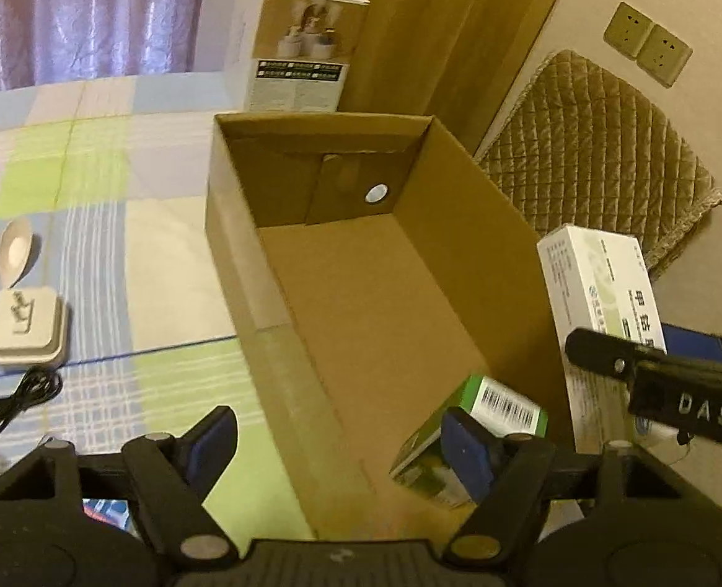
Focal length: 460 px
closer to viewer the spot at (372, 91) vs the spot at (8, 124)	The spot at (8, 124).
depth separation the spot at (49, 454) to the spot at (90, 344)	23 cm.
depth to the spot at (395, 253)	47 cm.
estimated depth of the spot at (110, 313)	33 cm.
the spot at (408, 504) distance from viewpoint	31 cm.
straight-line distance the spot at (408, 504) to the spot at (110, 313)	27 cm.
